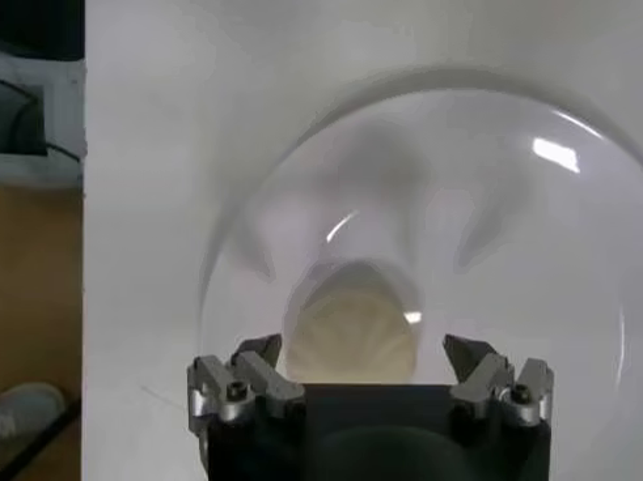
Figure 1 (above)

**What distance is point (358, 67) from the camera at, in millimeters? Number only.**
275

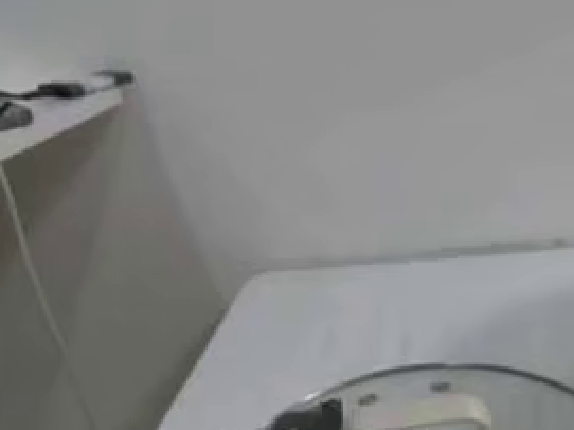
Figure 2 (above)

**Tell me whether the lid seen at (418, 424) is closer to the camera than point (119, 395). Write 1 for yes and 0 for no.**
1

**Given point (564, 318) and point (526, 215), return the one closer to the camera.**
point (564, 318)

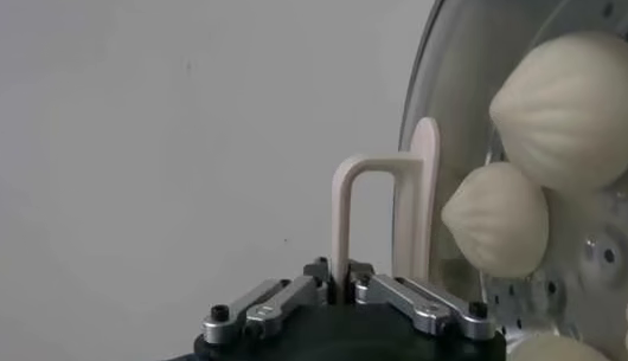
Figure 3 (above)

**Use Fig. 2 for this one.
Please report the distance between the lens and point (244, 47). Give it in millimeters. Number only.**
717

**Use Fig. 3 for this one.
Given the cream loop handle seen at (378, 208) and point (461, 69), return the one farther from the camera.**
cream loop handle seen at (378, 208)

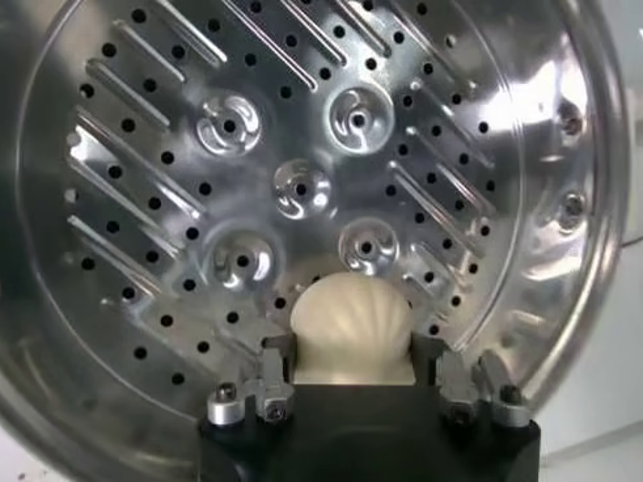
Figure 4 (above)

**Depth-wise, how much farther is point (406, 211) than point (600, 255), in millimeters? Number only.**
47

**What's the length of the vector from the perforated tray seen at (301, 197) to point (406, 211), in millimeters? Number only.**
62

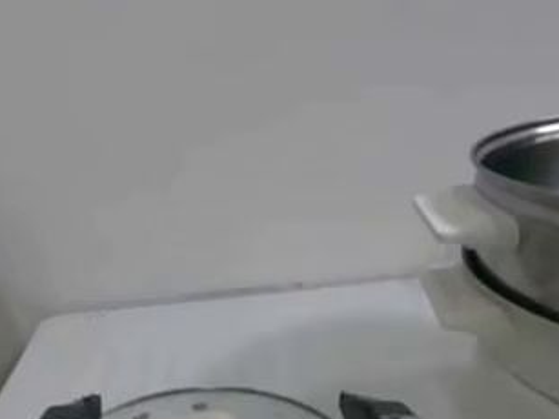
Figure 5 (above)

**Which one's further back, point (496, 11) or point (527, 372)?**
point (496, 11)

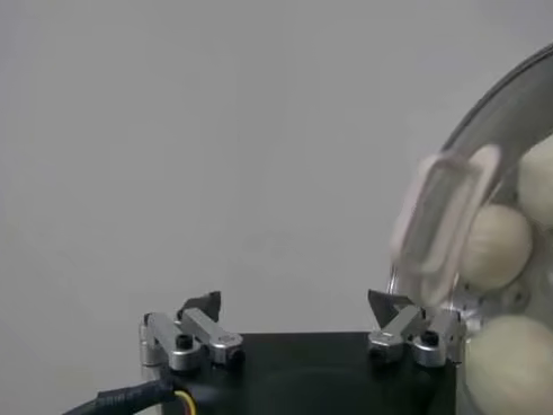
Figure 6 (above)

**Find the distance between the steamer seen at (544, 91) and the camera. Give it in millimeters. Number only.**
315

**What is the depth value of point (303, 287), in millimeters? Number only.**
624

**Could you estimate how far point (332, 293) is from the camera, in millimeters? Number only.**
626

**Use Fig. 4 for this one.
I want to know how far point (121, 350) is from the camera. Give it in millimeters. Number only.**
233

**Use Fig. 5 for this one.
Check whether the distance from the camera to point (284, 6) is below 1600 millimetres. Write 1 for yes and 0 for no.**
1

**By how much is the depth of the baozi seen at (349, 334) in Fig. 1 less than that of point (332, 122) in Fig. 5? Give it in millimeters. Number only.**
492

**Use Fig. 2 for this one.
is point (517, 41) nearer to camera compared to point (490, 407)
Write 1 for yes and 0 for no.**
0

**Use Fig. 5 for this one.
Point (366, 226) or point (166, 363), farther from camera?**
point (366, 226)

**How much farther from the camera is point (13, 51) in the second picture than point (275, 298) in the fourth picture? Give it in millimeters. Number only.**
536

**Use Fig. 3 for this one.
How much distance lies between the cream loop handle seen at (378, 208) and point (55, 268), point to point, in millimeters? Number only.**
457

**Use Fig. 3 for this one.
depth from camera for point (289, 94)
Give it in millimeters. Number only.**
510

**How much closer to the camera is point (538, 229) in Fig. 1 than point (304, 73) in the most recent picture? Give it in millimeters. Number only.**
318

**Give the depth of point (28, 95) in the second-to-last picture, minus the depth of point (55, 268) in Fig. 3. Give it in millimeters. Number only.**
149

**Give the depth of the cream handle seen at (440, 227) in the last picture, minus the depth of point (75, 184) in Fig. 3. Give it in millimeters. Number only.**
-245

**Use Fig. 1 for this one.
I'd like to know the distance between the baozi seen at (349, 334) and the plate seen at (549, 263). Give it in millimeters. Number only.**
142

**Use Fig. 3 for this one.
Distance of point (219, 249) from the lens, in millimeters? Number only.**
541

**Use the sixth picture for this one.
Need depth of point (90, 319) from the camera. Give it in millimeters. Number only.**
623

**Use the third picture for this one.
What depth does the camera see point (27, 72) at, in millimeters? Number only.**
501

